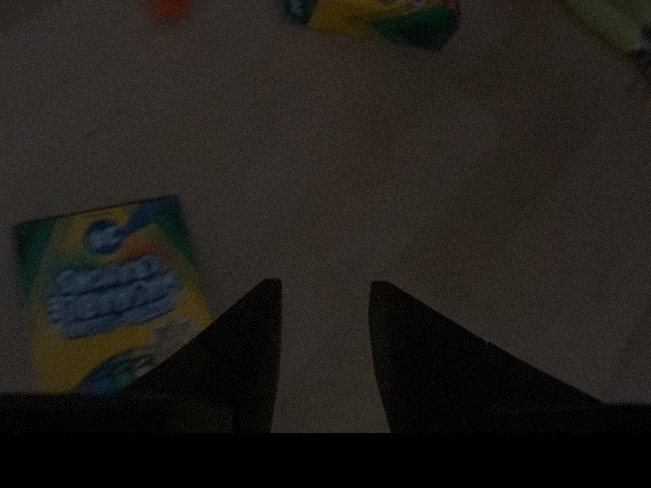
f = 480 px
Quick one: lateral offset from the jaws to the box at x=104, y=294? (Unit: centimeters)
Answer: left 8.3
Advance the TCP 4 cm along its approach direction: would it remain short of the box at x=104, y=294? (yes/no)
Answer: Yes
